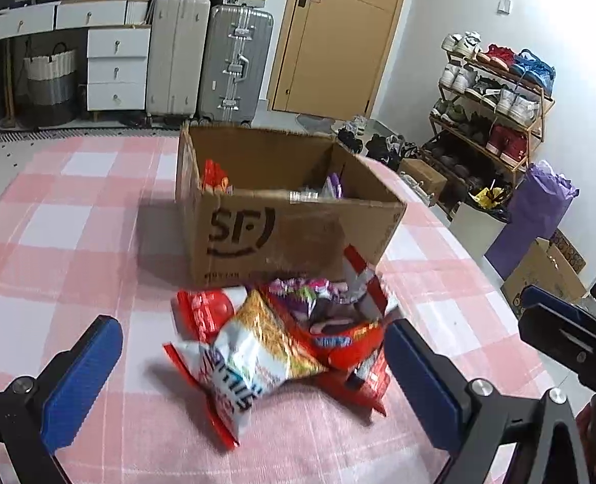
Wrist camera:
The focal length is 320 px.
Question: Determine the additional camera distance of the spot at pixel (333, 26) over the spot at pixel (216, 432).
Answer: roughly 212.0 centimetres

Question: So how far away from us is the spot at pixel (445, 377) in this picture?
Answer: roughly 7.8 centimetres

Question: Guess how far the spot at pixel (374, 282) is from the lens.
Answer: roughly 32.1 centimetres

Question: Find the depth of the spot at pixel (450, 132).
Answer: roughly 241.1 centimetres

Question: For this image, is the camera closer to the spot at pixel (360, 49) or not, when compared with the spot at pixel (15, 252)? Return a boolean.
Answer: false

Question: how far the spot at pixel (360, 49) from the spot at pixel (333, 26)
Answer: roughly 38.1 centimetres

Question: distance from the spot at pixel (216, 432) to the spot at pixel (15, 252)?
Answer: roughly 35.3 centimetres

